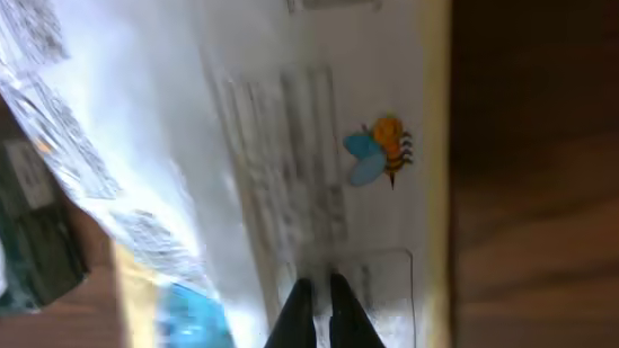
Work out how far pixel x=389, y=326 is from the camera's viewpoint.
0.115 m
If I'm looking through this camera, how far away is pixel x=487, y=157?
0.108 m
I want to know how far pixel x=618, y=290 is from the camera.
0.112 m
